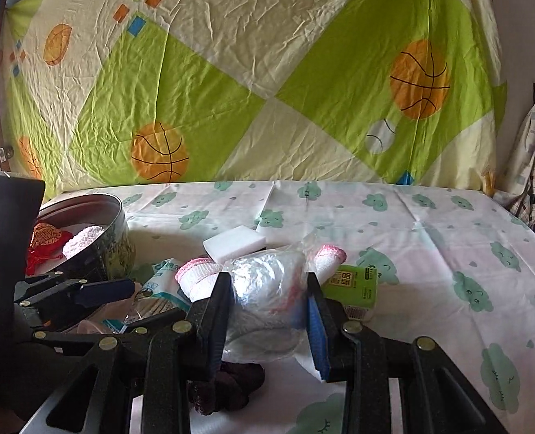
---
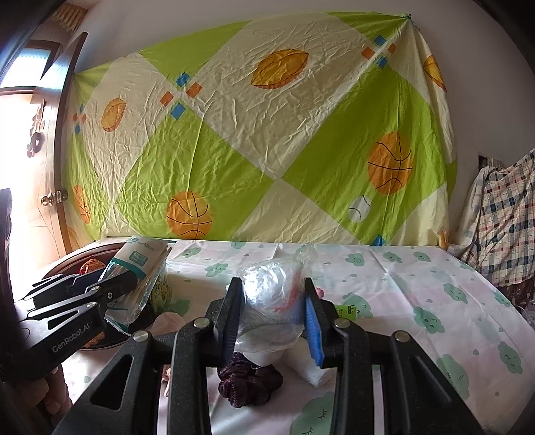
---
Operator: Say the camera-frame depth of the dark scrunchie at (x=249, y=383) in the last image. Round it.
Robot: Roughly 0.13m
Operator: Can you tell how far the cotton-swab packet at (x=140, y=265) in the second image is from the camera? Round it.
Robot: Roughly 0.17m
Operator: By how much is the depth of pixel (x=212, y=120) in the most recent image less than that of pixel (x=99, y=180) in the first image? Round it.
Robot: 0.11m
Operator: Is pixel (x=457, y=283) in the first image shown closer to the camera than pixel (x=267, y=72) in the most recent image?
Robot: Yes
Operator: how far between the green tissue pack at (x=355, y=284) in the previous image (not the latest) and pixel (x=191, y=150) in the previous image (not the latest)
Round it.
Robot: Roughly 0.41m
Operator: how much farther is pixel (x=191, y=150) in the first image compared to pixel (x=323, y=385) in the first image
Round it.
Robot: Roughly 0.34m
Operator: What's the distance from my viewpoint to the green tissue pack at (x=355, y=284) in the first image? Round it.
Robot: Roughly 0.19m
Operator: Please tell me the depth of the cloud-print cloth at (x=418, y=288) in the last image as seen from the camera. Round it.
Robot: Roughly 0.28m
